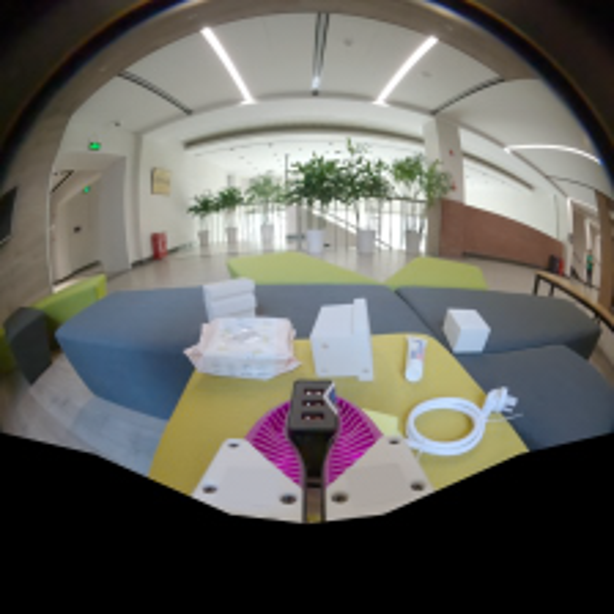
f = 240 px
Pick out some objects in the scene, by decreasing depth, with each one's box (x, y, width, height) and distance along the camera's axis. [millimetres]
1. green potted plant: [186, 192, 33, 55], 5189 mm
2. green potted plant: [247, 175, 38, 69], 5174 mm
3. green potted plant: [217, 186, 27, 61], 5173 mm
4. red fire extinguisher: [151, 233, 16, 27], 4085 mm
5. green potted plant: [392, 154, 60, 98], 3662 mm
6. green potted plant: [340, 140, 52, 112], 3546 mm
7. green potted plant: [285, 154, 55, 101], 3475 mm
8. green sofa: [228, 252, 150, 33], 1191 mm
9. green sofa: [384, 258, 104, 33], 1094 mm
10. white box: [203, 277, 55, 44], 502 mm
11. white box: [444, 310, 47, 44], 412 mm
12. wet wipes package: [184, 318, 115, 60], 311 mm
13. white box: [310, 299, 63, 82], 283 mm
14. white coiled cable: [406, 386, 112, 69], 205 mm

